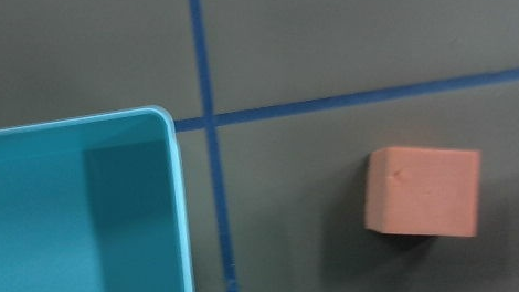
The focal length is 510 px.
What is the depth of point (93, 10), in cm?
43.4
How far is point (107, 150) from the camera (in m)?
0.430
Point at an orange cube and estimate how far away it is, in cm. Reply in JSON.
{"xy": [422, 190], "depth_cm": 36.4}
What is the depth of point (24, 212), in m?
0.432
